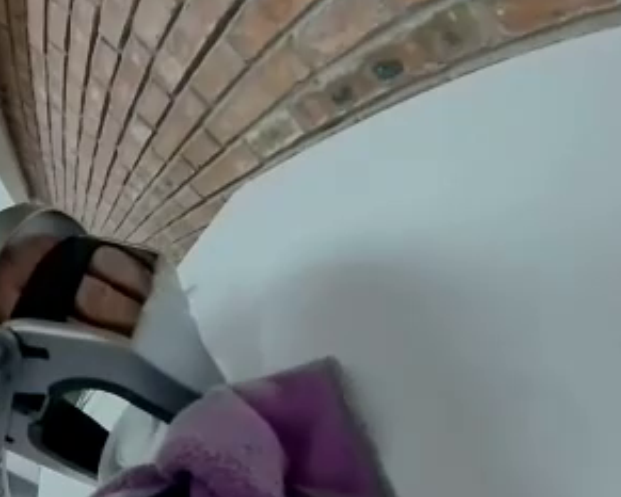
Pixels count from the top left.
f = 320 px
Q: Check the photo: how much farther is the surface at column 227, row 263 than the surface at column 472, row 419? Write numbers in words.
A: two hundred sixty-one millimetres
Q: Looking at this photo, what's the depth of the surface at column 26, row 178? Write numbers in words.
A: one thousand three hundred thirteen millimetres
Q: Is the separation between the surface at column 82, row 182 and the camera under 400 millimetres? Return a boolean.
A: false
